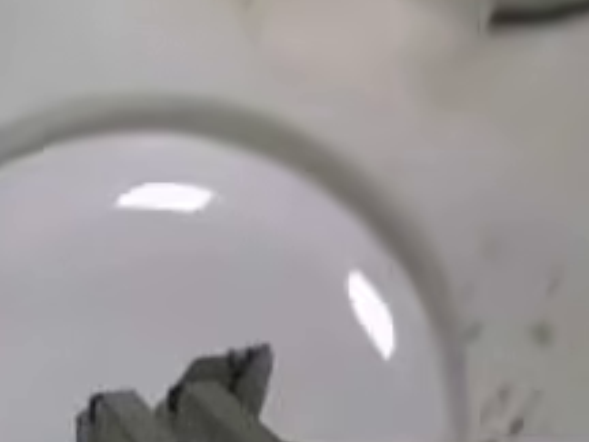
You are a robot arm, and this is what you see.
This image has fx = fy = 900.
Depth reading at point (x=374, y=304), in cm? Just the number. 49.3
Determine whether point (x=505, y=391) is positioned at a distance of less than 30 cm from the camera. nope
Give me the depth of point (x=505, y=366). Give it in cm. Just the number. 51.0
